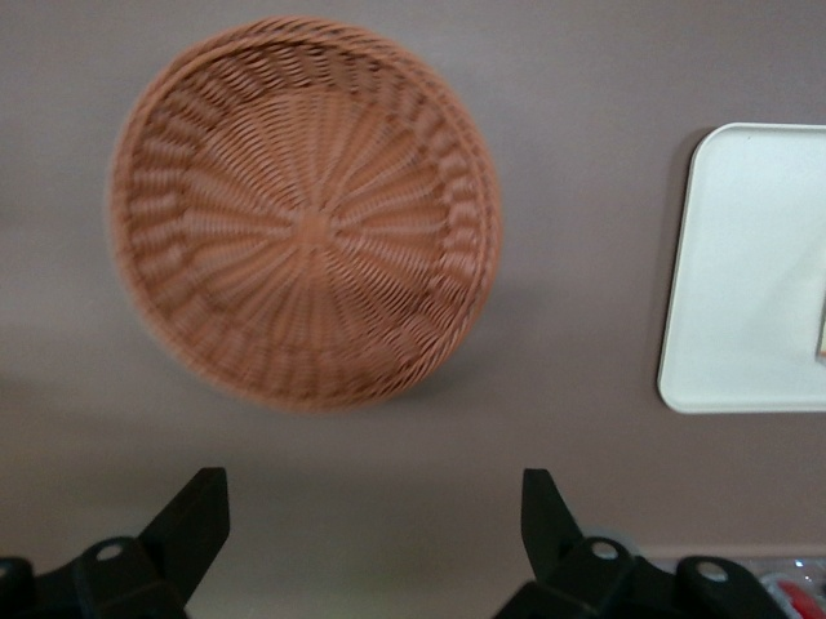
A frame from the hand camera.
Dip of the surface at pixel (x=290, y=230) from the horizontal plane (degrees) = 4
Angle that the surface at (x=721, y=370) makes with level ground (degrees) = 0
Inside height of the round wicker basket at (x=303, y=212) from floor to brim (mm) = 44
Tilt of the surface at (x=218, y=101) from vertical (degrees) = 34
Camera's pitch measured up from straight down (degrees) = 14
